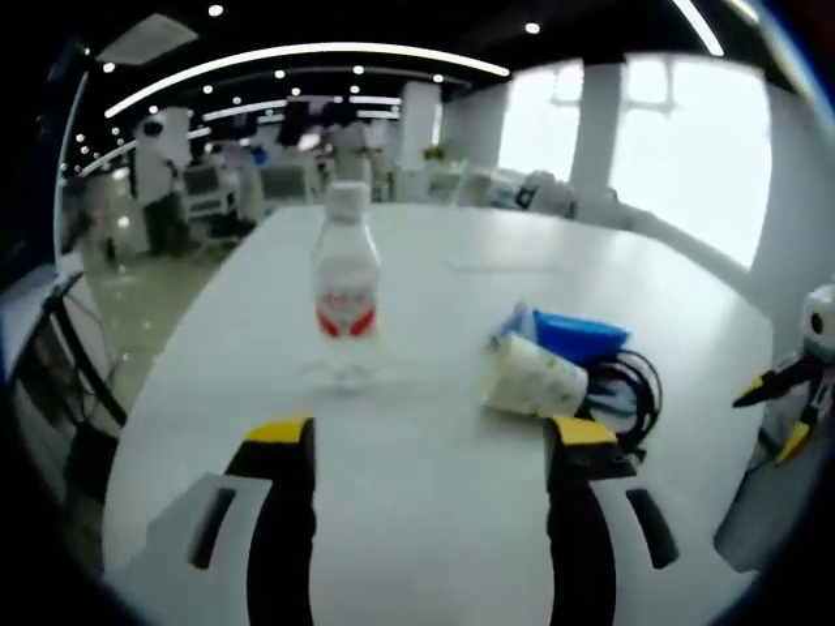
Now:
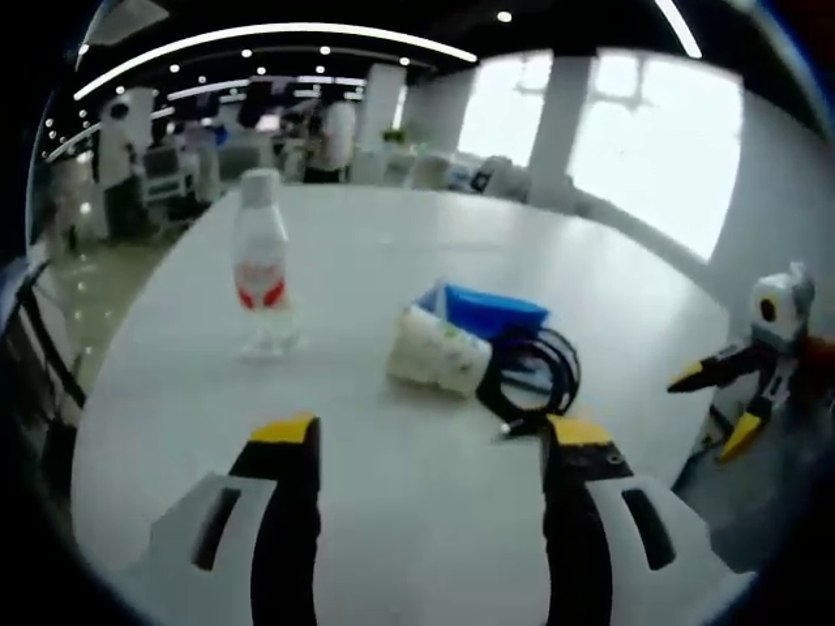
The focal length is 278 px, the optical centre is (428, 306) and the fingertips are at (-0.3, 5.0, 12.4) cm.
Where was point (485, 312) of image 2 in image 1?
[572, 336]
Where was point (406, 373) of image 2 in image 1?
[507, 405]
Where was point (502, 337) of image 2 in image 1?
[590, 361]
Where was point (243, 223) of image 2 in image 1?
[327, 242]
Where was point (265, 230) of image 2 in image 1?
[354, 250]
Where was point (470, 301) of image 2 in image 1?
[557, 327]
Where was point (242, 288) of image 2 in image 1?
[324, 315]
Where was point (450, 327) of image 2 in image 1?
[550, 356]
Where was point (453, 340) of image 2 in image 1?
[553, 369]
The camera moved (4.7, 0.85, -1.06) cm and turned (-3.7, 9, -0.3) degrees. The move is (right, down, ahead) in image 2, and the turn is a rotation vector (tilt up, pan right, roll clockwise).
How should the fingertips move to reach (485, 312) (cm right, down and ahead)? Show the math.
Same point in image 1: (572, 336)
Lens distortion: too large to triangulate
Estimated depth ≈ 30.4 cm
Right of the camera ≈ 6.4 cm
Down from the camera ≈ 0.6 cm
Offset = (right, down, depth) - fingertips = (6.4, 0.6, 30.4) - (-0.3, 5.0, 12.4) = (6.7, -4.4, 18.0) cm
Would closing now pinch that exact spot? no
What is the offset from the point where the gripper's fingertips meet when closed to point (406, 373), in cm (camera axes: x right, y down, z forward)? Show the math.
Same point in image 1: (507, 405)
Lens distortion: too large to triangulate
Estimated depth ≈ 22.5 cm
Right of the camera = (x - centre x) * depth / focal length = (406 - 428) * 22.5 / 278 = -1.8 cm
Down from the camera = (y - centre y) * depth / focal length = (373 - 306) * 22.5 / 278 = 5.4 cm
Offset = (right, down, depth) - fingertips = (-1.8, 5.4, 22.5) - (-0.3, 5.0, 12.4) = (-1.5, 0.4, 10.1) cm
Would closing now pinch that exact spot? no
